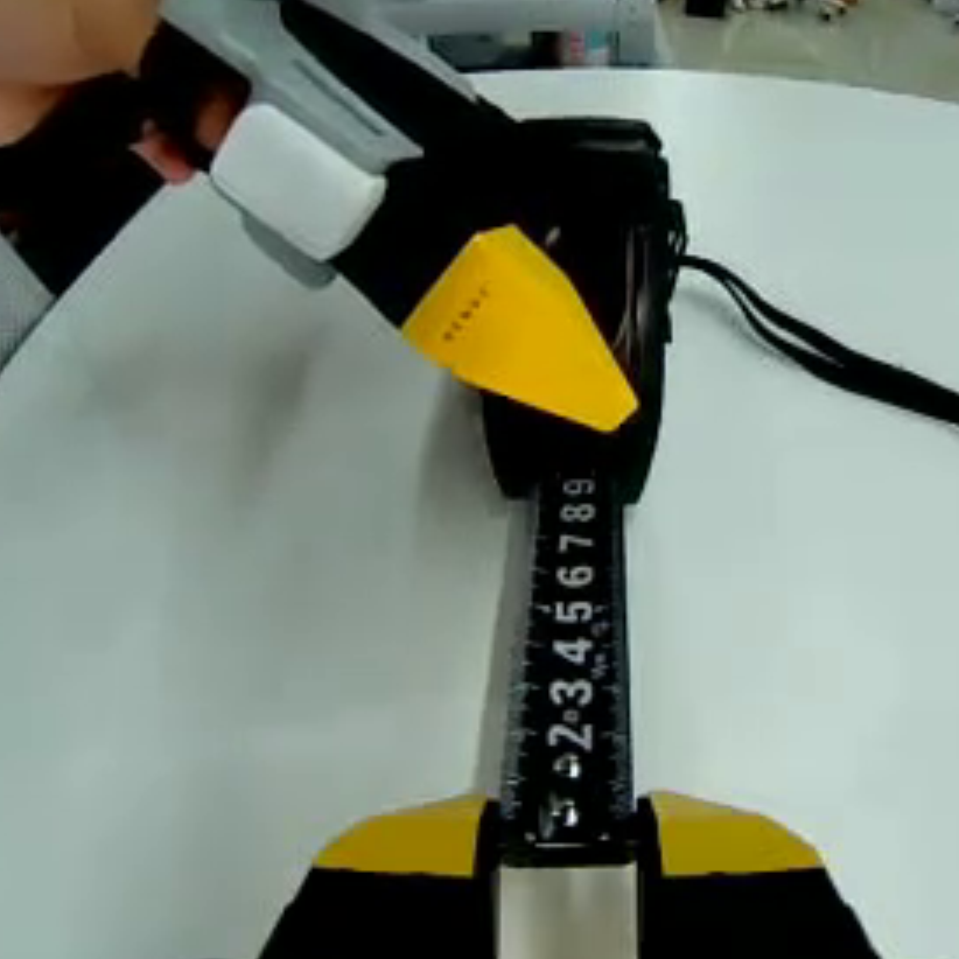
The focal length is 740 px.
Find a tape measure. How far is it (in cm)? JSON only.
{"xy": [568, 754], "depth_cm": 12.1}
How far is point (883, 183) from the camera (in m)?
0.35
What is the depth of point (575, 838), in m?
0.11
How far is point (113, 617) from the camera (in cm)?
17.1
